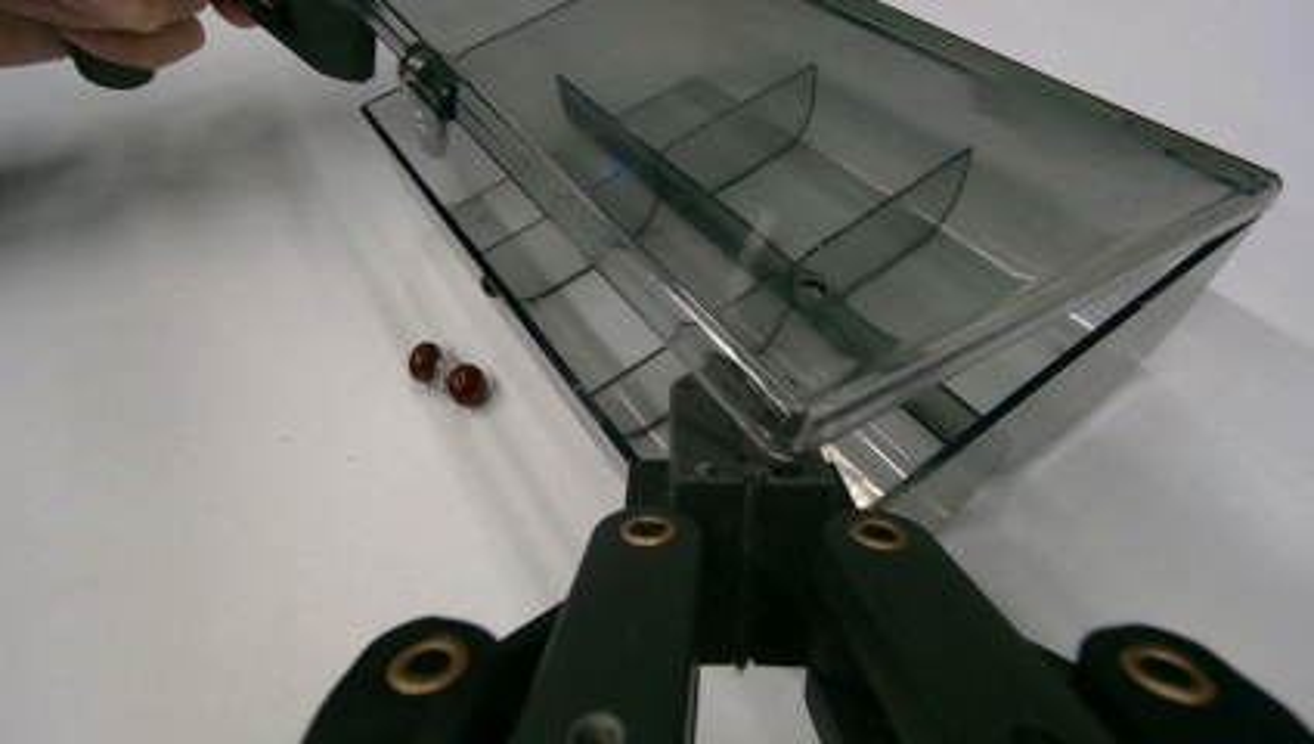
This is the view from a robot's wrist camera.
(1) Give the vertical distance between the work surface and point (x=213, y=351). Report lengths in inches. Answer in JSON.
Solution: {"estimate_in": 0.0}
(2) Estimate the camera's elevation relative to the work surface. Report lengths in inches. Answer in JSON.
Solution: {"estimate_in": 5.6}
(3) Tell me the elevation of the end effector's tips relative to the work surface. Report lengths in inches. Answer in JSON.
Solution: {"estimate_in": 1.9}
